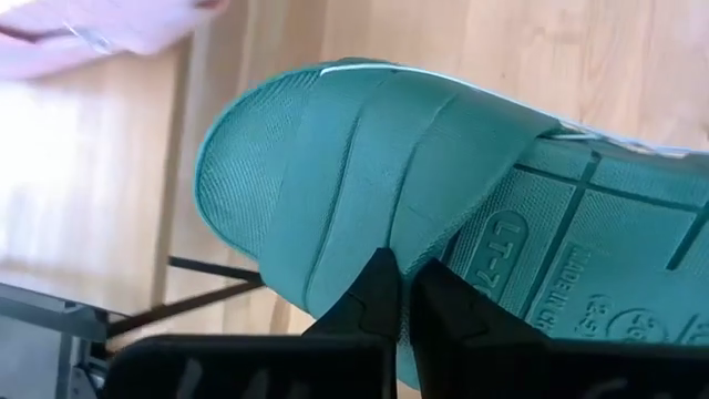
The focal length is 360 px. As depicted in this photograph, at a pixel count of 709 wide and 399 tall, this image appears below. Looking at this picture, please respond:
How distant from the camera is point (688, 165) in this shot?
0.081 meters

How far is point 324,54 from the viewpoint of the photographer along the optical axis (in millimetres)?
362

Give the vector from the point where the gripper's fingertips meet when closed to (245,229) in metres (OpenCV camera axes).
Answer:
(-0.050, -0.010, 0.017)

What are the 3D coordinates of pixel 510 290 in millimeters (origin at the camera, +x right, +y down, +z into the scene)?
(39, 23, 92)

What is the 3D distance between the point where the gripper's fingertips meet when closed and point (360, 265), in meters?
0.011

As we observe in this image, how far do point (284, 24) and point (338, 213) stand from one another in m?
0.338

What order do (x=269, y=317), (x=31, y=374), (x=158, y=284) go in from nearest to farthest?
(x=158, y=284) → (x=269, y=317) → (x=31, y=374)

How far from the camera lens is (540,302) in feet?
0.297

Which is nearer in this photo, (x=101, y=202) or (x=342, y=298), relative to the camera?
(x=342, y=298)

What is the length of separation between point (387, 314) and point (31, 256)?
30.3 centimetres

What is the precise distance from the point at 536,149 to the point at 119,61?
27.3cm

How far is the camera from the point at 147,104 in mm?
235

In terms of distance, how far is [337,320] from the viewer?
63 mm

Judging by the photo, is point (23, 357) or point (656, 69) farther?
point (23, 357)

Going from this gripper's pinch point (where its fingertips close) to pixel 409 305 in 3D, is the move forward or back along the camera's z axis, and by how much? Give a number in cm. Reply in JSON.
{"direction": "back", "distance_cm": 3.0}

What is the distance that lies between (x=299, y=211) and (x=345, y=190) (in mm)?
19

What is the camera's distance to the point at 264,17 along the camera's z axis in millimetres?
384

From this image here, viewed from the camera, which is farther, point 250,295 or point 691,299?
point 250,295

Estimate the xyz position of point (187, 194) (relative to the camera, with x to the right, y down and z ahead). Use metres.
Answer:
(-0.188, -0.010, 0.396)

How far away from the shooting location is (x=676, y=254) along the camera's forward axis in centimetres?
8.1

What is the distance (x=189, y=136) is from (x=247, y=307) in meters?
0.198

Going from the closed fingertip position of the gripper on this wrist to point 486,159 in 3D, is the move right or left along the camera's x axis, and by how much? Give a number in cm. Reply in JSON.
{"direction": "right", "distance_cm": 2.1}

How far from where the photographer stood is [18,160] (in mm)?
262

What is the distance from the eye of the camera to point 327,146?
0.108 m

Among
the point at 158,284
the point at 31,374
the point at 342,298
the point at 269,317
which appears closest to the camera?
the point at 342,298

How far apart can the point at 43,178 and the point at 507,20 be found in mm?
392

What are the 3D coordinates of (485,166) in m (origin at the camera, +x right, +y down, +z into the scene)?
(0.031, -0.009, 0.087)
